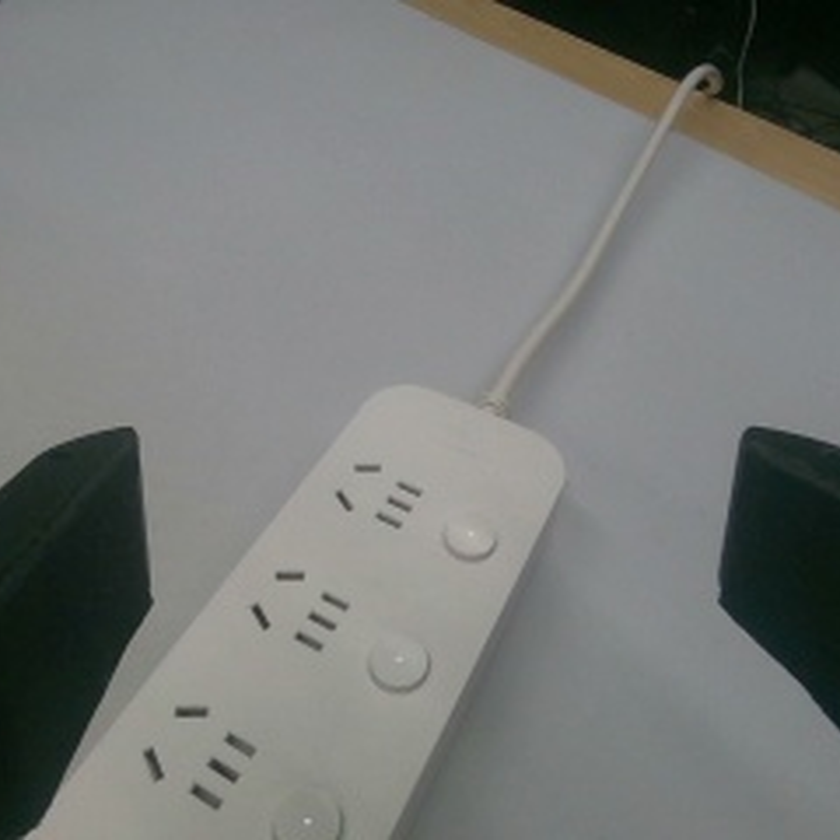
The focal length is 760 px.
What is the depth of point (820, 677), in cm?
8.2
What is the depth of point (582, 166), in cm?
40.0
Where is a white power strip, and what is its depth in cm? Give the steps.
Pixel: (281, 729)
Edges: (222, 584), (434, 751)
Size in pixels = √((434 - 222)² + (751 - 584)²) = 270 px
True size ≈ 6.7 cm
Depth = focal length × true size / size in pixels = 760 × 6.7 / 270 = 18.9 cm
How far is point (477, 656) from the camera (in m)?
0.188
